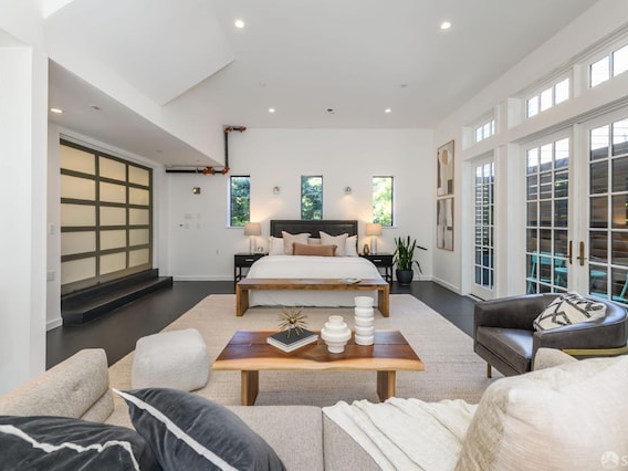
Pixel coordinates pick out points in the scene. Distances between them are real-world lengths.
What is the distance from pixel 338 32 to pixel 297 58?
2.29 ft

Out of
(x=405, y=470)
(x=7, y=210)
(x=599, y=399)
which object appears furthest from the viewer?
(x=7, y=210)

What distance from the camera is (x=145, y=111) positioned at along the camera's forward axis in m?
3.72

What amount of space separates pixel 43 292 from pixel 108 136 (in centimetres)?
288

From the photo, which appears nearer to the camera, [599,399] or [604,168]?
[599,399]

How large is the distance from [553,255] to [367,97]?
3471 millimetres

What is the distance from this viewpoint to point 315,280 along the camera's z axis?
4415mm

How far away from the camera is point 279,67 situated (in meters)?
4.15

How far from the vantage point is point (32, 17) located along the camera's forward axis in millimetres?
2241

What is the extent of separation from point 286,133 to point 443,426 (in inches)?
252

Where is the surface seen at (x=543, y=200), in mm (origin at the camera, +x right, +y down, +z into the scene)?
(2696, -409, 3601)

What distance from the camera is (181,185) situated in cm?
681

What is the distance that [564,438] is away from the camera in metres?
0.66

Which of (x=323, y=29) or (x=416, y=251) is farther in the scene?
(x=416, y=251)

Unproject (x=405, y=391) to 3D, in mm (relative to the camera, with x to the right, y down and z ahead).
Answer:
(664, 1135, 2253)

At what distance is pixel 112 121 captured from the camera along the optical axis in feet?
12.4

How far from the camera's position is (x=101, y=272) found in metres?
5.09

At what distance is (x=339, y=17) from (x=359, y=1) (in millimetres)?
271

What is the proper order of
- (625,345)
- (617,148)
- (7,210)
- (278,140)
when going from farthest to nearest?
1. (278,140)
2. (617,148)
3. (7,210)
4. (625,345)

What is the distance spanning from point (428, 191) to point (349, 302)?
3.55 m

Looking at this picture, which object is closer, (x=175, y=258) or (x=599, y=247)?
(x=599, y=247)

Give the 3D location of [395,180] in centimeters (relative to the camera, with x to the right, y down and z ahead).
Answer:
(178, -120, 678)

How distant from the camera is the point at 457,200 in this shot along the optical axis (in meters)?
5.56
